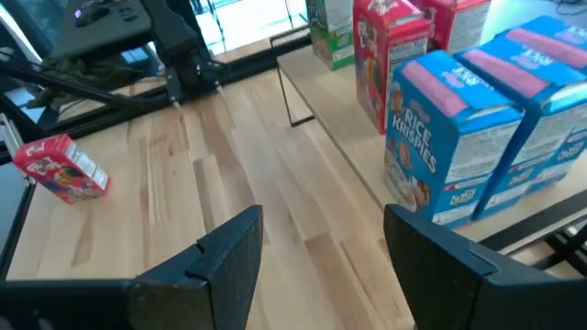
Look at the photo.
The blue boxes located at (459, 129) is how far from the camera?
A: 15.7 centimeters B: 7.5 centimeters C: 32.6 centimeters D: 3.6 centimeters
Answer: A
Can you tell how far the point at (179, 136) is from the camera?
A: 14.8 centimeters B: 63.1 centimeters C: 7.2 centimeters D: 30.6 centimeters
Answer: B
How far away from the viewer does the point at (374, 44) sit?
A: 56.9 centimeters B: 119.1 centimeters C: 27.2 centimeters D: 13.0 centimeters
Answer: C
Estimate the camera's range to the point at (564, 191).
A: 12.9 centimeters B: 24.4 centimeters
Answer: B
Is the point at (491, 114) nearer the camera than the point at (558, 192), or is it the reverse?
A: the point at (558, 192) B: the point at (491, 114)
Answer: B
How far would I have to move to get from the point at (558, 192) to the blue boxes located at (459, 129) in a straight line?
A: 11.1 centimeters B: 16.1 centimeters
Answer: B
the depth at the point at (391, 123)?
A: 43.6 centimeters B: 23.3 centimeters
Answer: B
